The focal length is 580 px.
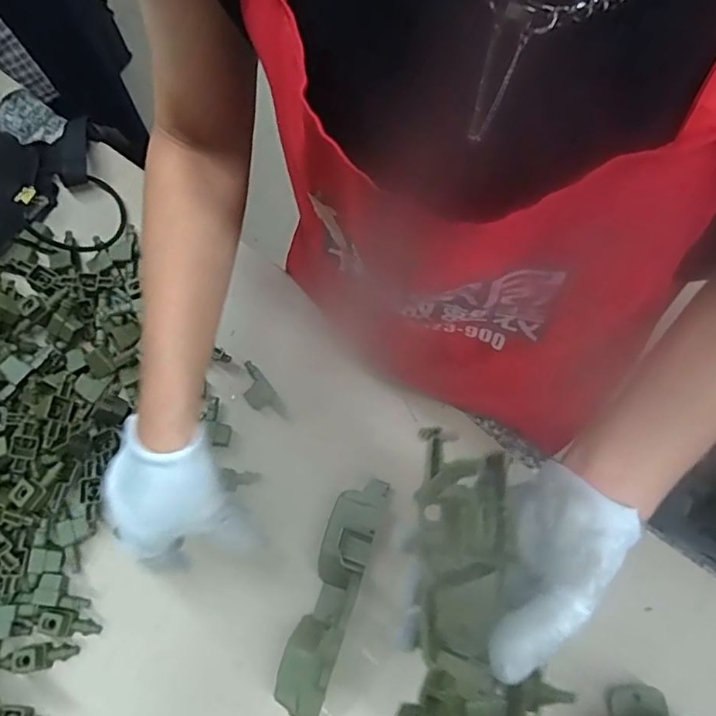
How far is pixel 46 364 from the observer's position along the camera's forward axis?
21.08 inches

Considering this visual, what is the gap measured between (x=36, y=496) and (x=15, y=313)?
0.575 ft

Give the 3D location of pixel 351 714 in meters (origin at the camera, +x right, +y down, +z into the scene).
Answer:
(-0.005, 0.288, 0.471)

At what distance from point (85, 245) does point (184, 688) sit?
441 millimetres

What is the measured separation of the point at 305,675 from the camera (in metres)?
0.435

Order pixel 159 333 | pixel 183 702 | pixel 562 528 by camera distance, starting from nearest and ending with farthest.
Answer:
pixel 562 528, pixel 159 333, pixel 183 702

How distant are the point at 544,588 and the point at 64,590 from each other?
40.5 centimetres

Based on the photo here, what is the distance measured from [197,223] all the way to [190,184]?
25 mm

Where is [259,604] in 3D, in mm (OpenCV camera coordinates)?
(-85, 214, 503)

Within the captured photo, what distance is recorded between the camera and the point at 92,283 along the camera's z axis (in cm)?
57.0

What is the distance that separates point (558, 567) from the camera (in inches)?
12.46

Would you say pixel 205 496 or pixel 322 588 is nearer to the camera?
pixel 205 496

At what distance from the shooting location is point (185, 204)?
1.254 ft

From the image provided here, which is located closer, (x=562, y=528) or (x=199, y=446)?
(x=562, y=528)

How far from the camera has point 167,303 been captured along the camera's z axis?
0.388 metres

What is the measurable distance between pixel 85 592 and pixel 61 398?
0.170 m

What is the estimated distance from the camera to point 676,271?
0.262m

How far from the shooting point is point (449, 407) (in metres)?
0.557

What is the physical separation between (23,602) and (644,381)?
50.9cm

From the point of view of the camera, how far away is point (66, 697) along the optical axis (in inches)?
18.80

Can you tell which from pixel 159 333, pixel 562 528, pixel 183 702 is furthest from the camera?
pixel 183 702

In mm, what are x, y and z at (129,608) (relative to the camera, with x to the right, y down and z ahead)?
(-198, 216, 499)

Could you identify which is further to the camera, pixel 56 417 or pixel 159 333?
pixel 56 417
